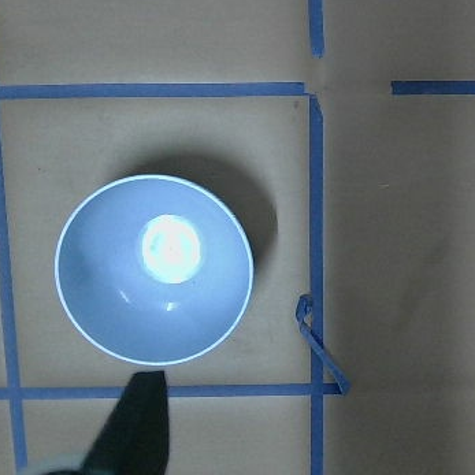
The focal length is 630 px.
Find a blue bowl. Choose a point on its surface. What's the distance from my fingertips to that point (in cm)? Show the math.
Where the fingertips would meet: pixel (364, 376), depth ≈ 16.0 cm
Blue bowl: pixel (152, 268), depth ≈ 48.1 cm
Ahead = object depth - fingertip depth = 48.1 - 16.0 = 32.1 cm
Right of the fingertips ≈ -13.6 cm
Down from the fingertips ≈ 3.3 cm
Distance = √(ahead² + right² + down²) = √(32.1² + (-13.6)² + 3.3²) = 35.0 cm
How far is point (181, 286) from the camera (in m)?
0.483
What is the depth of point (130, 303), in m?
0.472
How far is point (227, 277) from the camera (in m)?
0.466
